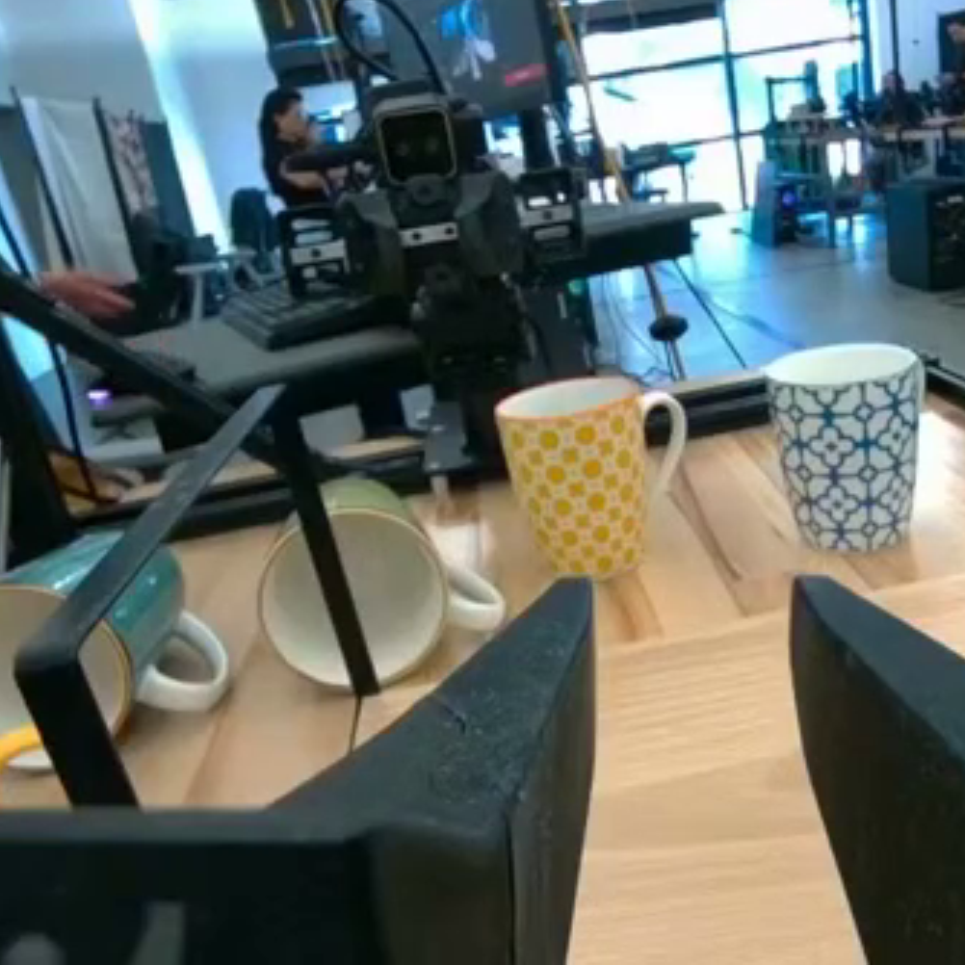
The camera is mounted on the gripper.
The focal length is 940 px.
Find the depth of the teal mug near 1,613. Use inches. 17.4
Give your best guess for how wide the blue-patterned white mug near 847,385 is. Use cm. 7.7
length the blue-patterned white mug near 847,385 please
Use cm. 12.4
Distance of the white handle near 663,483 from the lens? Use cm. 62.9
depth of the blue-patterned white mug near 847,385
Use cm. 50.2
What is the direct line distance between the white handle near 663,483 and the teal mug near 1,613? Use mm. 378
